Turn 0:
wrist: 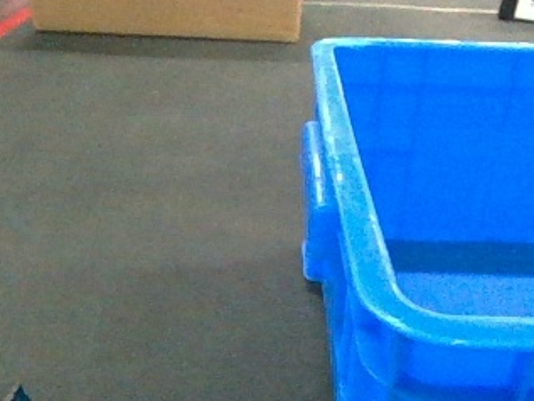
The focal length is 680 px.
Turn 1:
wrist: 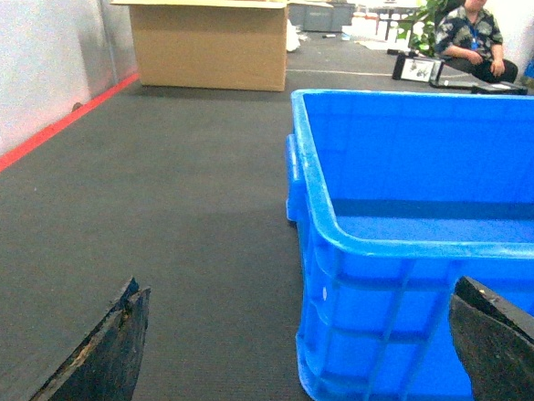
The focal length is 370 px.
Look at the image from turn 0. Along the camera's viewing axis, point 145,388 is 404 millimetres out.
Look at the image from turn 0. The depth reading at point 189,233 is 581 millimetres.
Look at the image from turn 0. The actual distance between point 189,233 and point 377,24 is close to 880 millimetres.
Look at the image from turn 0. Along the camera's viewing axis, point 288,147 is 769 millimetres out.
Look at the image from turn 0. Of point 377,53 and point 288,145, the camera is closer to point 377,53.
